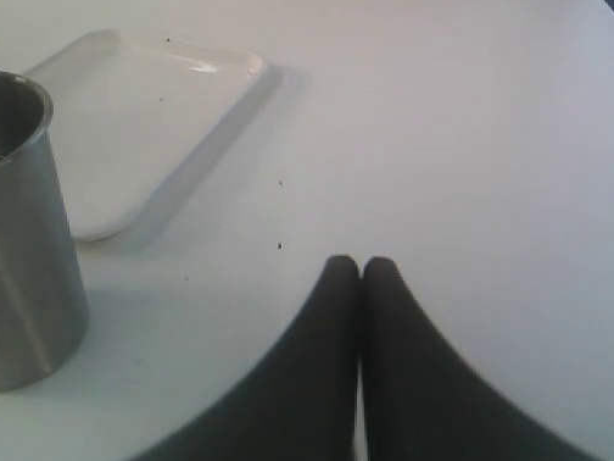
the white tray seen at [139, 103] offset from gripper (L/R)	168mm left
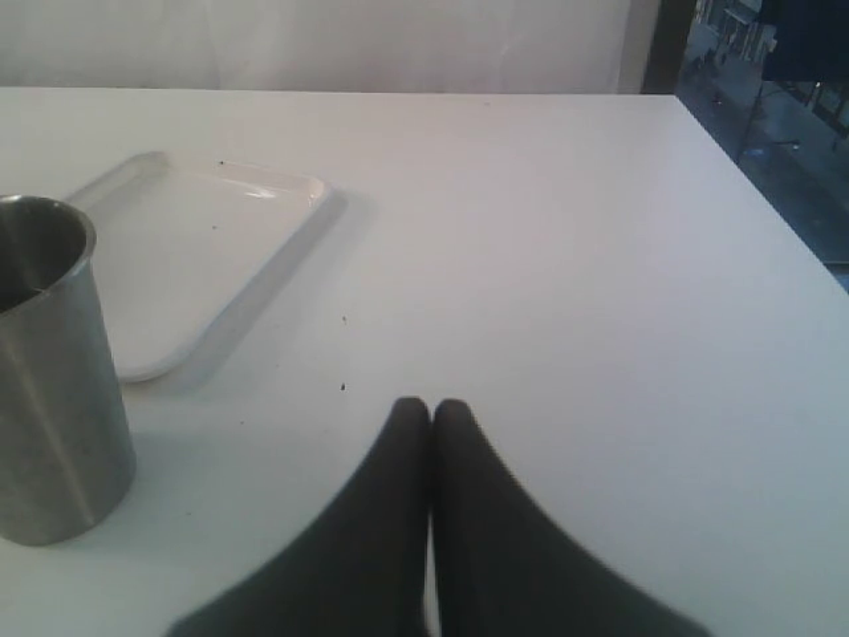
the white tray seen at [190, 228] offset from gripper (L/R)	170mm left
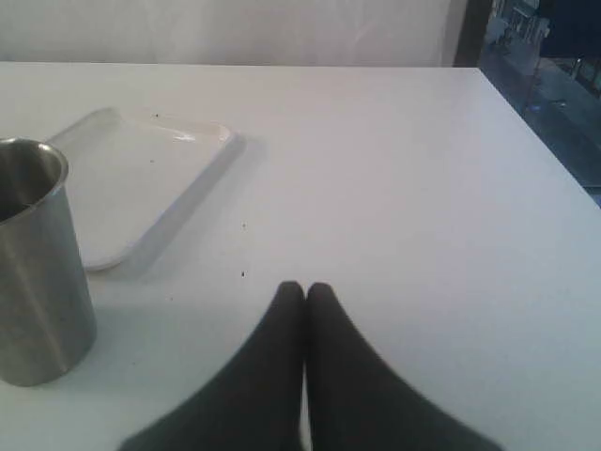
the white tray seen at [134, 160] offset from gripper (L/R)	171mm left
